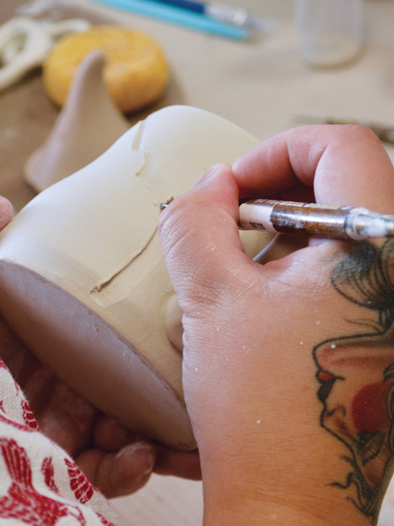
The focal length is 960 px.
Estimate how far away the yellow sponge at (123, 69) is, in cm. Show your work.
Opposite edges: (43, 69), (168, 69)
Actual size ≈ 7.9 cm
Size in pixels = 168 - 43 = 125 px
Depth = focal length × actual size / size in pixels = 960 × 7.9 / 125 = 60.7 cm
